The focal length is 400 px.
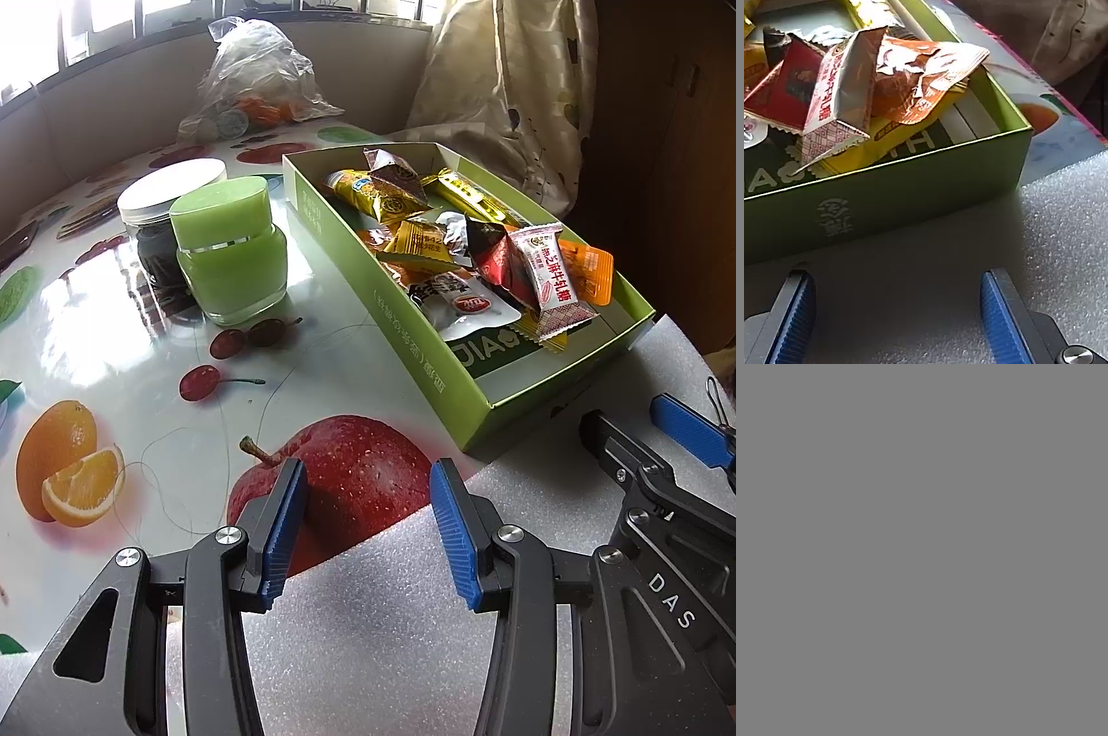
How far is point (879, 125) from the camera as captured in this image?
0.153 meters

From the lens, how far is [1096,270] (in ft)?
0.435

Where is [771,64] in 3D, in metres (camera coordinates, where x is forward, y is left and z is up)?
(0.171, 0.071, 0.055)

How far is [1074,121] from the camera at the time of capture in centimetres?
20.2

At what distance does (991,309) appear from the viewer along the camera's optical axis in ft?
0.353

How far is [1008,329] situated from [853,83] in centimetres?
10.4

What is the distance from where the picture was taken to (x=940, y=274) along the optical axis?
13.3cm

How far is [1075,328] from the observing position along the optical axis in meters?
0.119

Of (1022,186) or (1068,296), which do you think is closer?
(1068,296)

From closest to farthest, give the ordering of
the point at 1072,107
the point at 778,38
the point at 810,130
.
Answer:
the point at 810,130
the point at 778,38
the point at 1072,107

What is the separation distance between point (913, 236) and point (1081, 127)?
0.374 ft

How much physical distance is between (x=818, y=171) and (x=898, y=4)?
0.143 metres

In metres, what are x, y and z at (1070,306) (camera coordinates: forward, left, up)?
(0.124, -0.049, -0.041)

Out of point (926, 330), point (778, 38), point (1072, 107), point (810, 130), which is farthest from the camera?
point (1072, 107)

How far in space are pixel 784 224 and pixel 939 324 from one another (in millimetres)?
59

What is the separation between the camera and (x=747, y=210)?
0.115m

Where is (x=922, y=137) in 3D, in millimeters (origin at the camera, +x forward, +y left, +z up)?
(180, 1, 20)

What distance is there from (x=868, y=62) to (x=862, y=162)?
0.041 meters

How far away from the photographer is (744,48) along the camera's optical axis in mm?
178

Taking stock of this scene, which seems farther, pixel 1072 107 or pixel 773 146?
pixel 1072 107

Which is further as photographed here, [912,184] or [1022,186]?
[1022,186]

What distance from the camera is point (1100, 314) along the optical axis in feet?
0.399

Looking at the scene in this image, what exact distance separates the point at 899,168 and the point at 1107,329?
0.287ft
